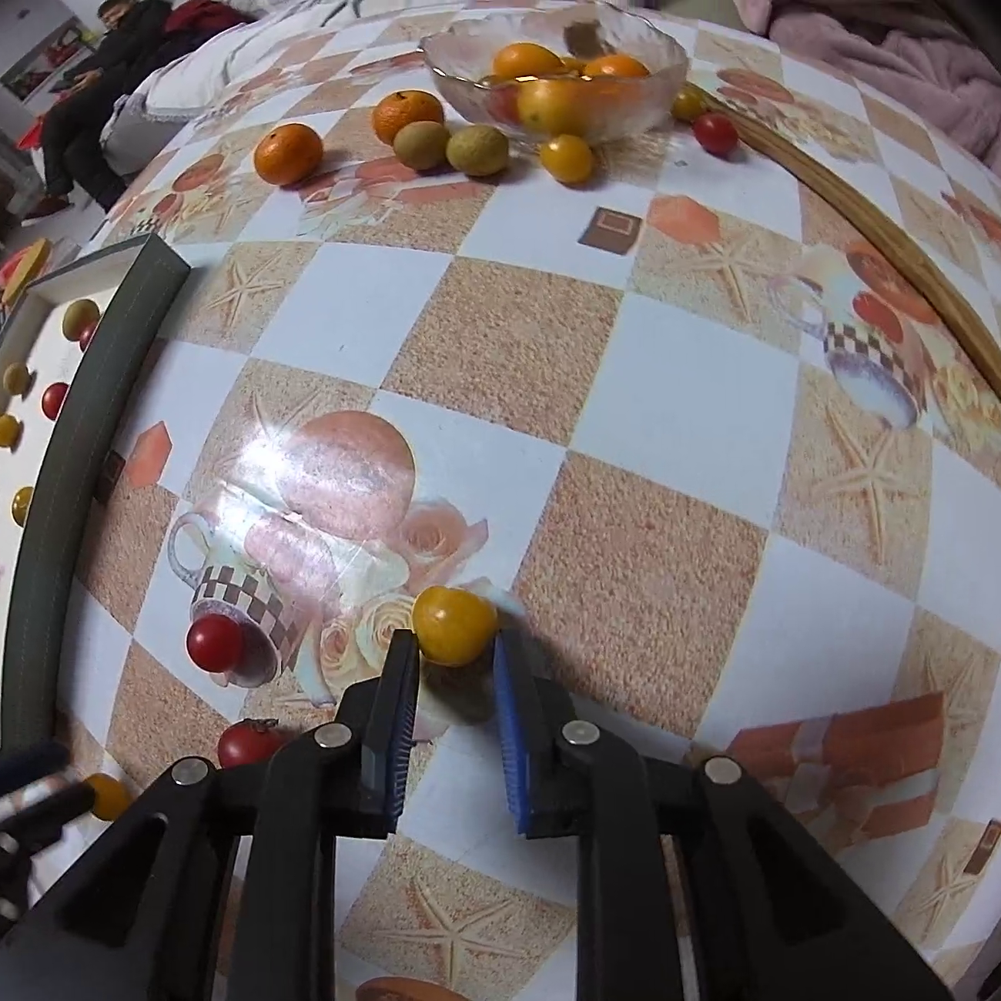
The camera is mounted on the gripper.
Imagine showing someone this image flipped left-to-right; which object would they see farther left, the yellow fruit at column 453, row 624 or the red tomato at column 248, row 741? The yellow fruit.
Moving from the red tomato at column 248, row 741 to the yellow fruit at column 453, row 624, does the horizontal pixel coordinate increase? Yes.
